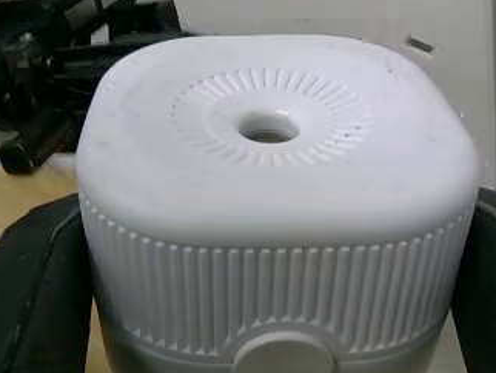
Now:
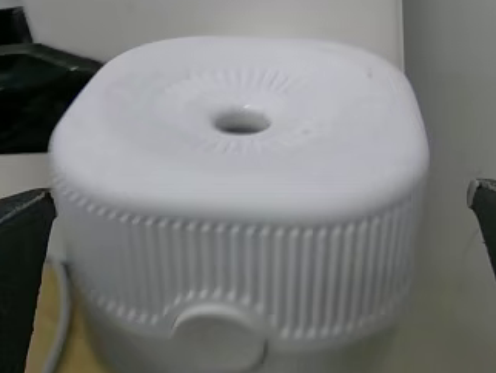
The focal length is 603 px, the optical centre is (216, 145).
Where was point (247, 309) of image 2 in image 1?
moved
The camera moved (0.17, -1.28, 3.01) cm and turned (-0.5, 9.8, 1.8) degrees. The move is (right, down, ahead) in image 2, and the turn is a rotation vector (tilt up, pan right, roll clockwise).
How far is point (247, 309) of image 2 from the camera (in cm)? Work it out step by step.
In image 1: it moved, so can't triangulate
Depth by eye: about 7.7 cm
